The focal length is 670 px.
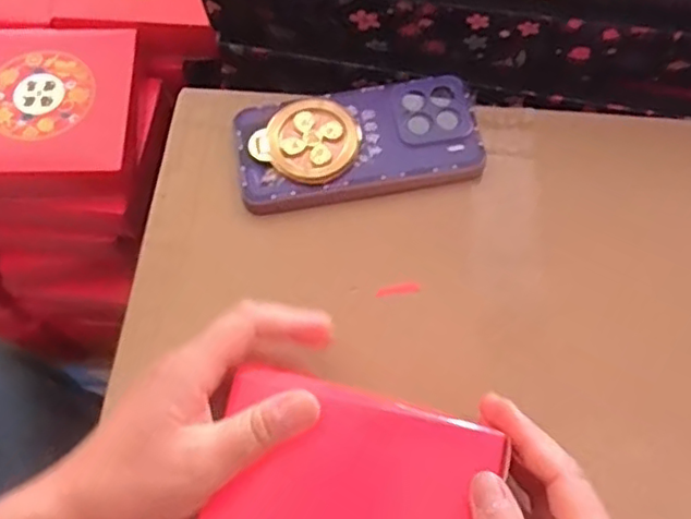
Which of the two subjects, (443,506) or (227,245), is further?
(227,245)

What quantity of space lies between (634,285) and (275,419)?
0.236m

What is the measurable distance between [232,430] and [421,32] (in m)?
0.291

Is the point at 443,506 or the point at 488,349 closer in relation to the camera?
the point at 443,506

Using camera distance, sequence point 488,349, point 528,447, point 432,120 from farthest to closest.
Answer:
point 432,120 → point 488,349 → point 528,447

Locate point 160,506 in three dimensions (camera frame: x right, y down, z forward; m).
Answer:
(-0.075, 0.100, 0.271)

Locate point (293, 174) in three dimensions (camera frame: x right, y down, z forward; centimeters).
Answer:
(-3.2, -5.2, 40.9)

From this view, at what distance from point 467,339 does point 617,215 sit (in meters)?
0.124

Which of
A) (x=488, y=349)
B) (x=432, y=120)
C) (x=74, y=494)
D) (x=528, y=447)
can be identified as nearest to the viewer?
(x=74, y=494)

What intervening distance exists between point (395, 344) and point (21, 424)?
8.35 inches

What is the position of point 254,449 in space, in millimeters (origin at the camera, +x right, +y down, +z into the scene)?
(-38, 79, 279)

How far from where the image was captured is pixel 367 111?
1.394ft

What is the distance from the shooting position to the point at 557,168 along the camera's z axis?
1.388 ft

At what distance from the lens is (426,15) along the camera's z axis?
431mm

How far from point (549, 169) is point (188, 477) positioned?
28.7cm

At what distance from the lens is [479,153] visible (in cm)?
41.6

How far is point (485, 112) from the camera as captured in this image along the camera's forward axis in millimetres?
435

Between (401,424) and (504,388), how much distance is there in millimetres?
71

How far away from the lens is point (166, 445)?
27.2 centimetres

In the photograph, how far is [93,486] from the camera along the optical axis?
0.878 ft

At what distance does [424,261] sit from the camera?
401mm

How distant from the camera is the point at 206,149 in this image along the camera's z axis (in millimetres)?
430

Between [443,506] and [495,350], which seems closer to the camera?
[443,506]
